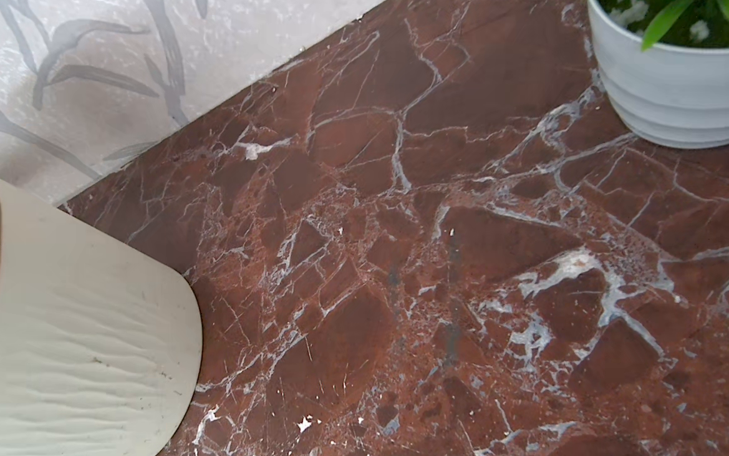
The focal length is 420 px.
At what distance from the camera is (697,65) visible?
0.231 metres

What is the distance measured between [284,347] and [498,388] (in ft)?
0.599

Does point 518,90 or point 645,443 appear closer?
point 645,443

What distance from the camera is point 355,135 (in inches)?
17.32

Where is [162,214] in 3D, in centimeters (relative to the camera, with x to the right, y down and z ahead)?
(-27.2, -1.6, 52.5)

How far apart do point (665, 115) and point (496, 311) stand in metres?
0.149

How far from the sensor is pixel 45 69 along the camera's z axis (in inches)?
18.88

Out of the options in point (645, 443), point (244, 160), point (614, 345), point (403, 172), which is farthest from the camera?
point (244, 160)

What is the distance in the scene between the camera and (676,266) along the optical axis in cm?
30.2

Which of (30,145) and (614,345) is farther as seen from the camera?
(30,145)

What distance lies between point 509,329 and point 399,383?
0.089 meters

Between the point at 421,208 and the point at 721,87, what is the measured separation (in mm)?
193

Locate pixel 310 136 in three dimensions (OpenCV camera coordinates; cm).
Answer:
(-6.4, -9.3, 46.4)

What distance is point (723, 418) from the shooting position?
0.879 feet

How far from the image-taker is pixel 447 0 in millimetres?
453

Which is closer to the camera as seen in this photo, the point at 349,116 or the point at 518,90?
the point at 518,90

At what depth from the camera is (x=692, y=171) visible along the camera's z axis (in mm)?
318

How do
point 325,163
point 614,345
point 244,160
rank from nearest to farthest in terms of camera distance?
point 614,345
point 325,163
point 244,160

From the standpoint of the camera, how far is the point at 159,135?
0.605 meters

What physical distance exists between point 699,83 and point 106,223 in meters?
0.641

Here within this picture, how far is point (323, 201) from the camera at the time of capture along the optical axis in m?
0.427

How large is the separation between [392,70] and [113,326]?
1.156 feet

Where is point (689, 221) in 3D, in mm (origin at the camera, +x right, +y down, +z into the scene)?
(201, -3, 309)
